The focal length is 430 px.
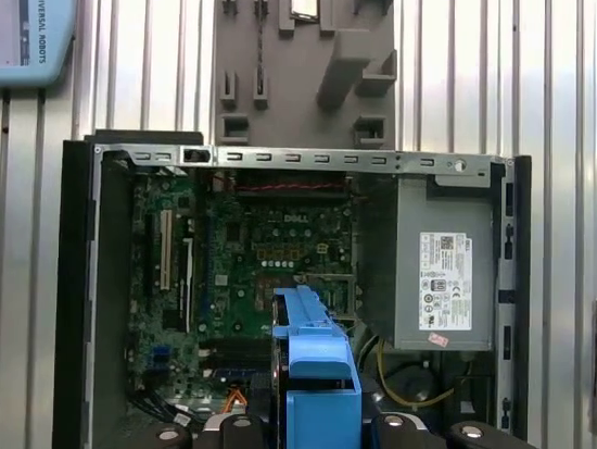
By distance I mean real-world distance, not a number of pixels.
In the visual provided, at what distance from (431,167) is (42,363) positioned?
0.462 m

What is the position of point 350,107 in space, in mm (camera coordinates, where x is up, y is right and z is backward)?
(135, 59, -501)

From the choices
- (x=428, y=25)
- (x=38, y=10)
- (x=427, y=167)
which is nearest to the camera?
(x=427, y=167)

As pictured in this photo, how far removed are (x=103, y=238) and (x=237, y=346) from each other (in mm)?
197

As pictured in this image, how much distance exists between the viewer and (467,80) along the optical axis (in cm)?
52.2

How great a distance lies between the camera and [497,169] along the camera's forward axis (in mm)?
344

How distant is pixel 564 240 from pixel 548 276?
47 millimetres

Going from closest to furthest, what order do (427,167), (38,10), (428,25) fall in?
1. (427,167)
2. (38,10)
3. (428,25)

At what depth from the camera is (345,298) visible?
0.471 metres

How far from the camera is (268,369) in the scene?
0.461 meters

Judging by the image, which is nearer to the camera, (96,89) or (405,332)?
(405,332)

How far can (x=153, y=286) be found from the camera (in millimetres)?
462

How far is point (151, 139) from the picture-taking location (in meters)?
0.346

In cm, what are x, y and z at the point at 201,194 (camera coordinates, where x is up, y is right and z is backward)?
(3.3, -10.5, -46.1)

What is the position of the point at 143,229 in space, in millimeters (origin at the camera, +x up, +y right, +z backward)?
(-6, -170, -466)

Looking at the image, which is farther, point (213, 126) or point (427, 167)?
point (213, 126)

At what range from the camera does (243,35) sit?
1.624 ft

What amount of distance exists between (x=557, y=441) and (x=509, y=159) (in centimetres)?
38.0

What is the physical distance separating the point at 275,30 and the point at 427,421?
472 millimetres

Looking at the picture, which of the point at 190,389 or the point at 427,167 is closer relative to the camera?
the point at 427,167

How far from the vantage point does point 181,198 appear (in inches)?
18.52

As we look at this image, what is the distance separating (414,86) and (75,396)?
468 mm

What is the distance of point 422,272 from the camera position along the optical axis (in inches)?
13.59
